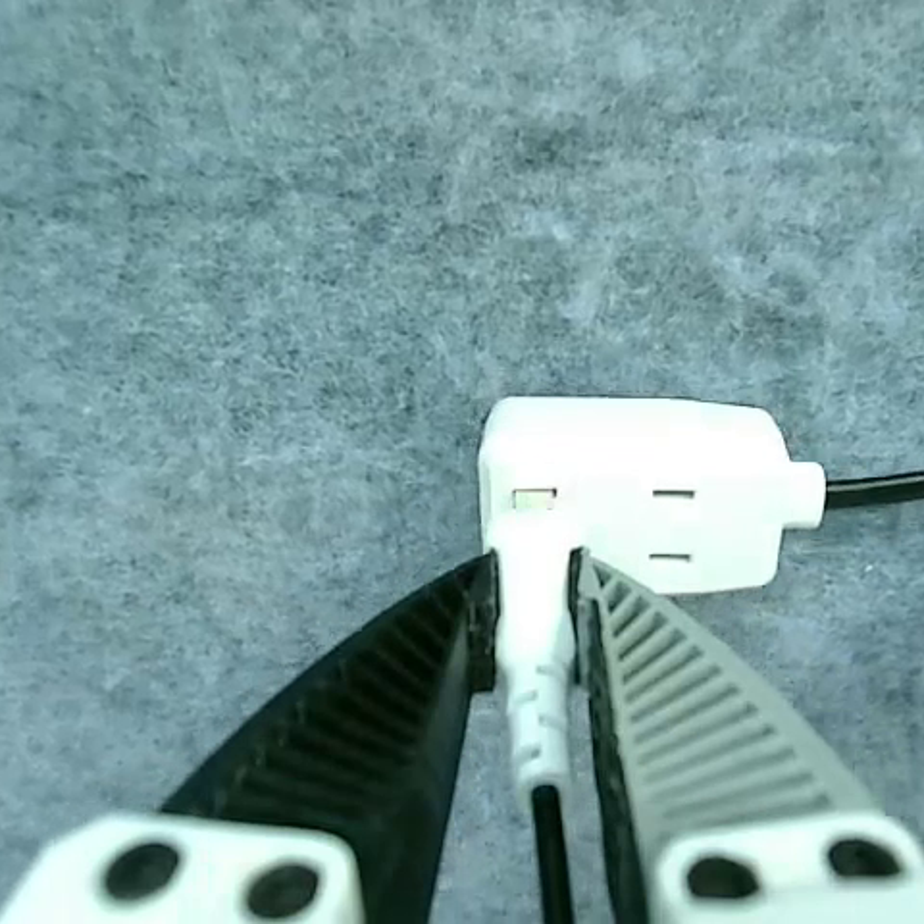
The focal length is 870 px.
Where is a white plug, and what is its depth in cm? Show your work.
Pixel: (682, 491)
Endpoints: (481, 493), (824, 499)
Size in the image = √((824 − 481)² + (499 − 493)²) = 343 px
Real size ≈ 5.7 cm
Depth = focal length × real size / size in the image = 870 × 5.7 / 343 = 14.5 cm
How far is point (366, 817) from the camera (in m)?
0.082
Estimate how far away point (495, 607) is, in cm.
12.6
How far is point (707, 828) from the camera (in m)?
0.079
